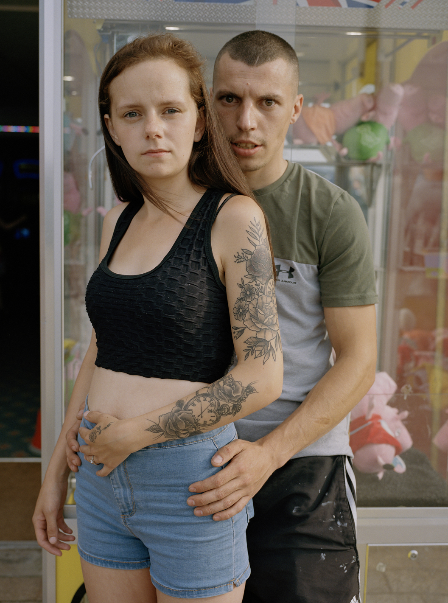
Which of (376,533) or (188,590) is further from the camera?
(376,533)

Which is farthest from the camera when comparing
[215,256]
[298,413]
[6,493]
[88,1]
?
[6,493]

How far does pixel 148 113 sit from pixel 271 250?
15.2 inches

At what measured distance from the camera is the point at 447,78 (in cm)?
207

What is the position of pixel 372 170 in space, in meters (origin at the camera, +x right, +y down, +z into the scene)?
(0.61, -0.54, 2.15)

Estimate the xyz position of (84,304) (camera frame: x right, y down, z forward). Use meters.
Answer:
(-0.56, 0.01, 2.09)

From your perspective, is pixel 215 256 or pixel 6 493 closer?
pixel 215 256

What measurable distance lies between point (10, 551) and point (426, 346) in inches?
86.4

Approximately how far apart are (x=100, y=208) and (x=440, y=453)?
5.55 ft

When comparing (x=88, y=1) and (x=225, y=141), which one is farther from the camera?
(x=88, y=1)

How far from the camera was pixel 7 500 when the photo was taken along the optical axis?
2.93 metres

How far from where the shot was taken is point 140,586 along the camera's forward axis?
3.84ft

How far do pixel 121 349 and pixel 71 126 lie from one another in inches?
47.1

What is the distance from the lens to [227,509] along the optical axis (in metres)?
1.09

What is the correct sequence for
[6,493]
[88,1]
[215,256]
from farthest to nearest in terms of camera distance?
[6,493] > [88,1] > [215,256]

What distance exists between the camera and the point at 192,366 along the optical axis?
42.0 inches

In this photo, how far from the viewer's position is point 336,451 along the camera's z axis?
1449mm

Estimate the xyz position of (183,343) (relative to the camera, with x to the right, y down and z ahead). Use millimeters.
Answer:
(-81, 84, 1052)

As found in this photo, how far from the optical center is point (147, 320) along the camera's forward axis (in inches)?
41.6

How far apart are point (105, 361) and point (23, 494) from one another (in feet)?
7.43

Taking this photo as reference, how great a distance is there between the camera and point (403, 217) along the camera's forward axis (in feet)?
7.14

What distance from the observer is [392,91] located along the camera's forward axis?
82.1 inches

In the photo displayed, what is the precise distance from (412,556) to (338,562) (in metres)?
0.87
